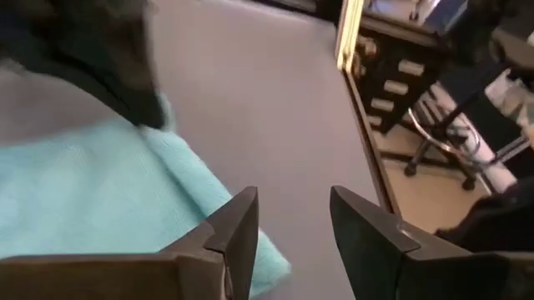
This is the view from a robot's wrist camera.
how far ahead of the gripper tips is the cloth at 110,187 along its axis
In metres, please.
It's 0.06 m.
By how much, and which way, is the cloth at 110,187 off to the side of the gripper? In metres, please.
Around 0.11 m to the left.
